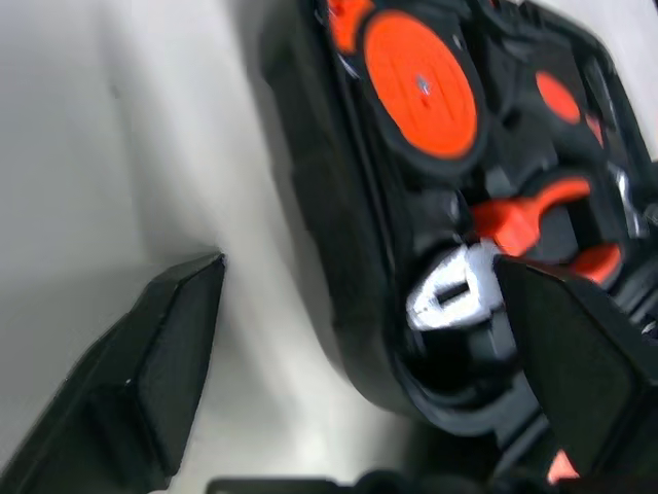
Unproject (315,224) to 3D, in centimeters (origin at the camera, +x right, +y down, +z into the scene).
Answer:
(-0.3, -0.7, 10.9)

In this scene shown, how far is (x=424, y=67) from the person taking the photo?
0.12 m

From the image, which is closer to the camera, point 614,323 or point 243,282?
point 614,323

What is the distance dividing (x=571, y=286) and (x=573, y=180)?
0.10 metres

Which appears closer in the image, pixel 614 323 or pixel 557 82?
pixel 614 323

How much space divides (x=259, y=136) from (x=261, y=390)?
6.5cm

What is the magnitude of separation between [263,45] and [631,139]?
0.21 metres

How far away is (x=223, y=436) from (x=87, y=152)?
0.222 ft

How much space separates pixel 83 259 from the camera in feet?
0.26

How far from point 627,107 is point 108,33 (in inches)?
10.03

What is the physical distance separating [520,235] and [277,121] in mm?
81

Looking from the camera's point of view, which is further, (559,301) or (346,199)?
(346,199)

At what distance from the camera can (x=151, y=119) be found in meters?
0.09

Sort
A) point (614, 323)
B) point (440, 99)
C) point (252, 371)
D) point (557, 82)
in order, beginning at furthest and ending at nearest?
1. point (557, 82)
2. point (440, 99)
3. point (252, 371)
4. point (614, 323)

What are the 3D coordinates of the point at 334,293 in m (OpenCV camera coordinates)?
(0.002, 0.012, 0.108)

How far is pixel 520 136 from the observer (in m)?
0.15

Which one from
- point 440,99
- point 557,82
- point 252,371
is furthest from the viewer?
point 557,82

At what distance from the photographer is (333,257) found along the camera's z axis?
0.349ft

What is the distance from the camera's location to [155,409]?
64 mm

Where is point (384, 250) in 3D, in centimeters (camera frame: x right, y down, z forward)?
(1.4, 0.0, 9.8)

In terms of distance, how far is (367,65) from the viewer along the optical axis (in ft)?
0.34

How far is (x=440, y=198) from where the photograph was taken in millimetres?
112

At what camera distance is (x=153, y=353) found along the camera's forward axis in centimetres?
6.4
